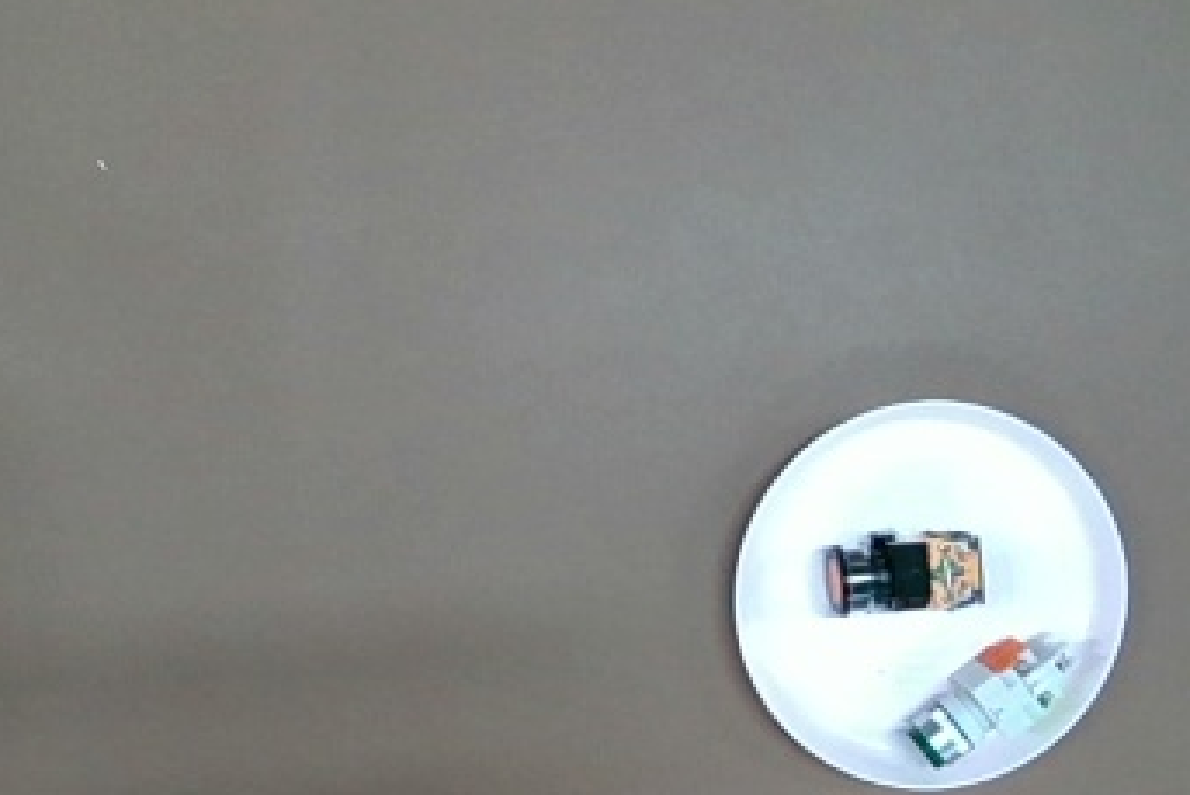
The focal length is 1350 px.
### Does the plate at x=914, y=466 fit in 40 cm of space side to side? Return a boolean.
True

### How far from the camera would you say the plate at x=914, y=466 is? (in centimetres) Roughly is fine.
64 cm.

